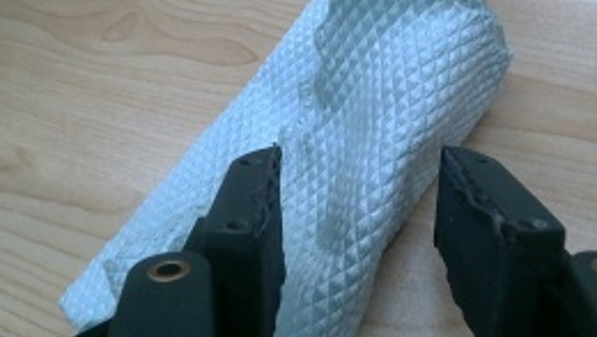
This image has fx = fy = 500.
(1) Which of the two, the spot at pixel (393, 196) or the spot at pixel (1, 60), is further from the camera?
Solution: The spot at pixel (1, 60)
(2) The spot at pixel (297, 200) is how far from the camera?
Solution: 100mm
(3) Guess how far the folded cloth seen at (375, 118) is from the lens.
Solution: 92mm
